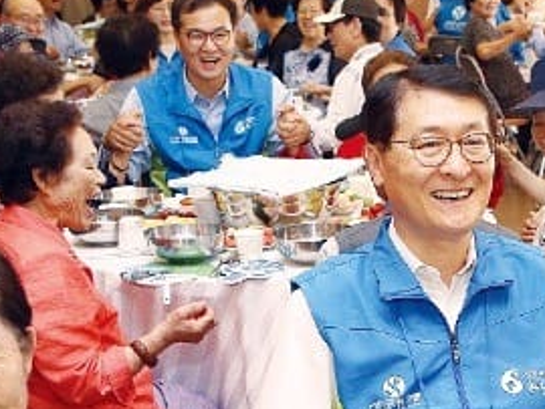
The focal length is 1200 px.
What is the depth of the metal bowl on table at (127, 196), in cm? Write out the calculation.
Endpoints: (102, 195), (161, 202)
True size ≈ 19.8 cm
Size in the image = √((161 - 102)² + (202 - 195)²) = 59 px
Depth = focal length · true size / size in the image = 1200 · 19.8 / 59 = 402.7 cm
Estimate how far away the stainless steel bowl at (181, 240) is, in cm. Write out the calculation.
Endpoints: (151, 243), (219, 243)
True size ≈ 18.6 cm
Size in the image = 219 - 151 = 68 px
Depth = focal length · true size / size in the image = 1200 · 18.6 / 68 = 328.2 cm
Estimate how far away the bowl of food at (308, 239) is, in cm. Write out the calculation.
Endpoints: (274, 232), (335, 232)
True size ≈ 17.2 cm
Size in the image = 335 - 274 = 61 px
Depth = focal length · true size / size in the image = 1200 · 17.2 / 61 = 338.4 cm
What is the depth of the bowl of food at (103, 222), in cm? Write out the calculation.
Endpoints: (86, 247), (129, 204)
True size ≈ 18.1 cm
Size in the image = √((129 - 86)² + (247 - 204)²) = 61 px
Depth = focal length · true size / size in the image = 1200 · 18.1 / 61 = 356.1 cm
